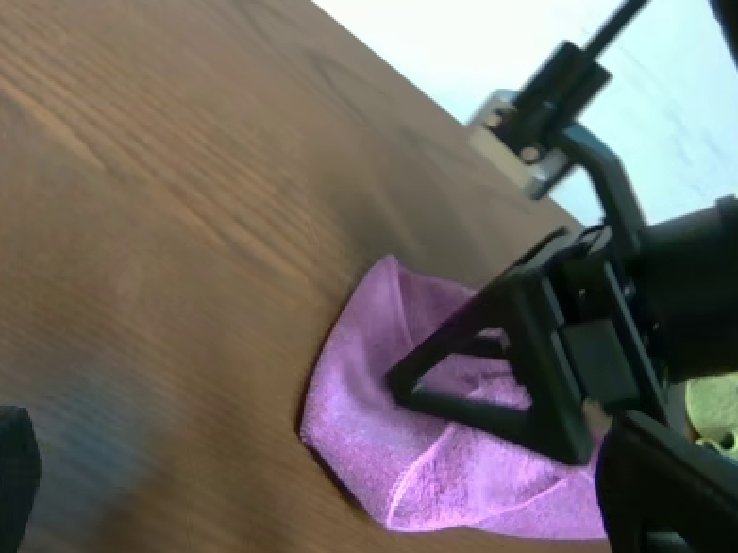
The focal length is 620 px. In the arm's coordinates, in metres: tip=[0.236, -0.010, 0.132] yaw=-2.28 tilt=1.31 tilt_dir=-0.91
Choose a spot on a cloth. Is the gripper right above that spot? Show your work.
Cloth: pixel (431, 474)
Spot straight below the gripper: below the image
Error right in the image ≈ 0.142 m
Error up in the image ≈ 0.064 m
Image right, in the arm's axes = (cos(yaw), sin(yaw)) = (cos(-2.28), sin(-2.28)) = (-0.651, -0.759)
Image up, in the arm's axes = (-sin(yaw), cos(yaw)) = (0.759, -0.651)
Move = error right × image right + error up × image up = 0.142 × (-0.651, -0.759) + 0.064 × (0.759, -0.651) = (-0.044, -0.149) m
Goal = tip + move = (0.236, -0.010) + (-0.044, -0.149) = (0.192, -0.159) m
Length of the move = √((-0.044)² + (-0.149)²) = 0.155 m
Lined up (within 0.02 m)? 0.155 ≥ 0.02, so no
